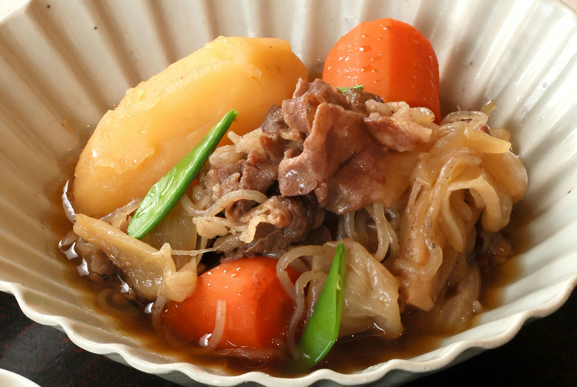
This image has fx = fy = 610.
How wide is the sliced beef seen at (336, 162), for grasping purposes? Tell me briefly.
25 mm wide.

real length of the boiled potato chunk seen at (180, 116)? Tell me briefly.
73 mm, roughly.

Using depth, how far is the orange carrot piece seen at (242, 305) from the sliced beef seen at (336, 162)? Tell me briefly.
About 44 mm, straight-line.

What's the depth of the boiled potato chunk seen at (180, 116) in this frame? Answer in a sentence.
It's about 171 mm away.

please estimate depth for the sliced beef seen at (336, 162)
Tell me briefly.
154 mm, roughly.

